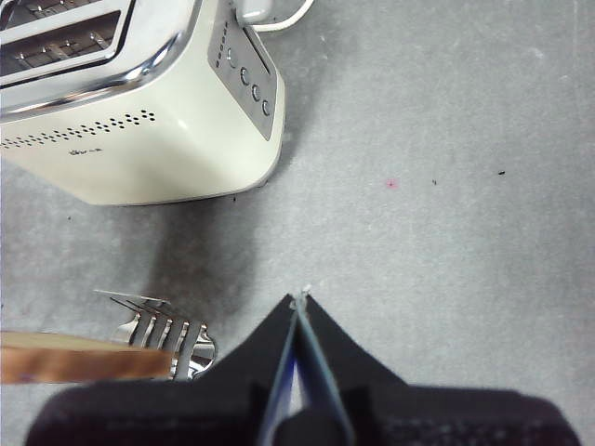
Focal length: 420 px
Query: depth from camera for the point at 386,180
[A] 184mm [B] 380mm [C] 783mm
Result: B
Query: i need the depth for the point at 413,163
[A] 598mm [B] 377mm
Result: B
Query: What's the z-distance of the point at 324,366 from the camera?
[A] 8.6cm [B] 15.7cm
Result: A
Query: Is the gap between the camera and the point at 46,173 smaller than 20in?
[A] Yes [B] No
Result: A
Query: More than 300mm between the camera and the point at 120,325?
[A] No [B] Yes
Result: B
